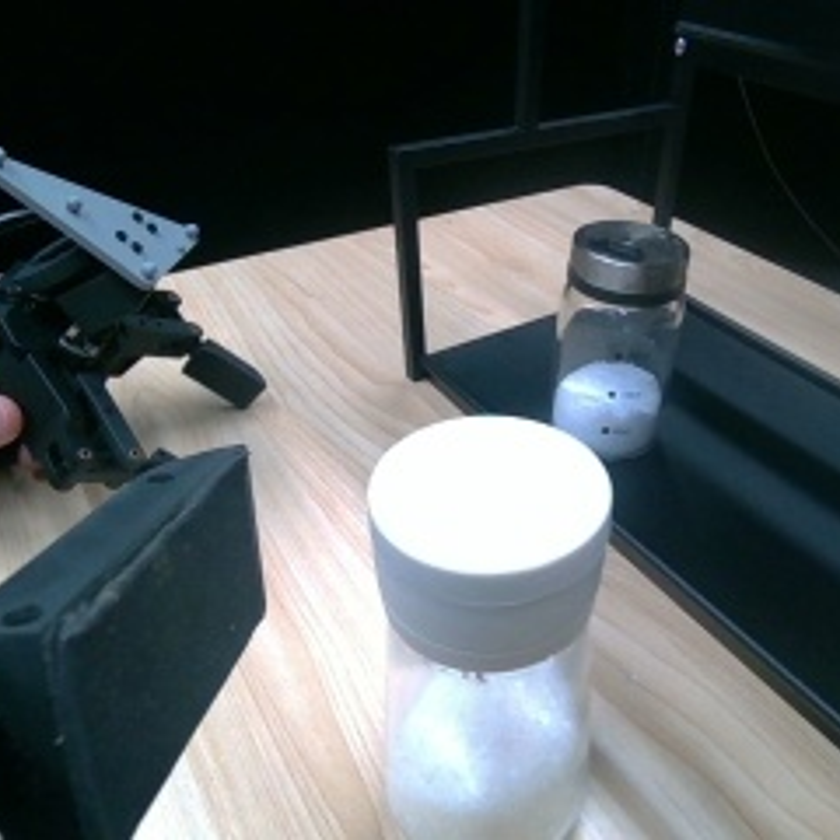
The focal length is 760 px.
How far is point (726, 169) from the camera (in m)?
1.86
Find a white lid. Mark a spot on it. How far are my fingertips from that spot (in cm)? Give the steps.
Where the fingertips would meet: pixel (587, 479), depth ≈ 11.2 cm
White lid: pixel (488, 488), depth ≈ 15.3 cm
Ahead = object depth − fingertip depth = 15.3 − 11.2 = 4.1 cm
Right of the fingertips ≈ -1.7 cm
Down from the fingertips ≈ 0.5 cm
Distance = √(ahead² + right² + down²) = √(4.1² + (-1.7)² + 0.5²) = 4.5 cm
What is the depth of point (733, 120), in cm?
180.0
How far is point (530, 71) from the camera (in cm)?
37.5
